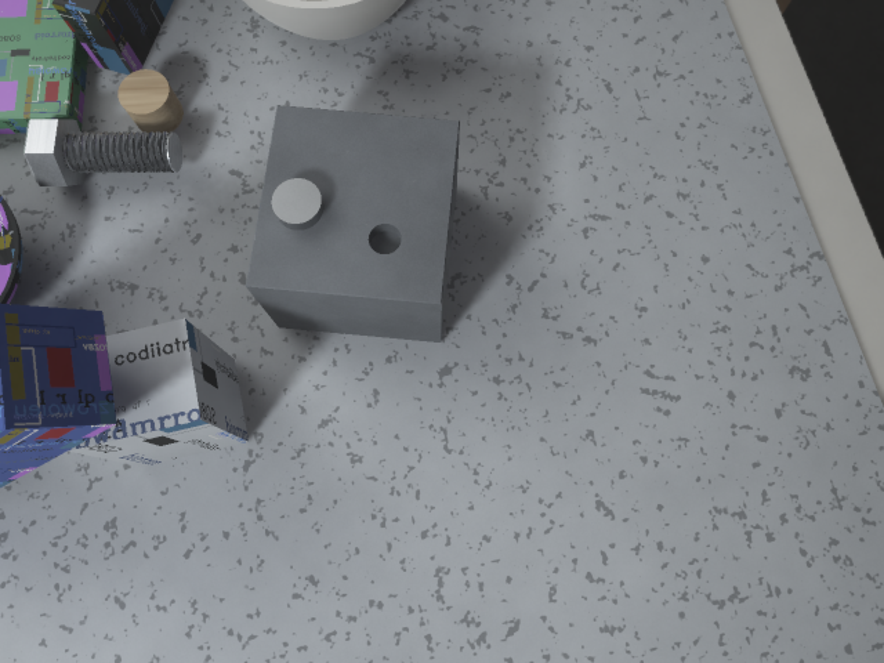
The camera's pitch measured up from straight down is 15°.
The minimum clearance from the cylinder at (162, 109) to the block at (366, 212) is 2.8 inches.
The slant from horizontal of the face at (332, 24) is 74°.
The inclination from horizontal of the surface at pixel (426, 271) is 0°.
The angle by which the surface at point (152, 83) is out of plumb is 90°.
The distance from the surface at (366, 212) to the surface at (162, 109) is 5.4 inches.
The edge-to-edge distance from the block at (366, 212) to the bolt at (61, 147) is 2.3 inches.
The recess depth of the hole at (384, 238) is 0.3 inches.
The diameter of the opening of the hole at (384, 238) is 0.5 inches.
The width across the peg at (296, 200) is 0.8 inches.
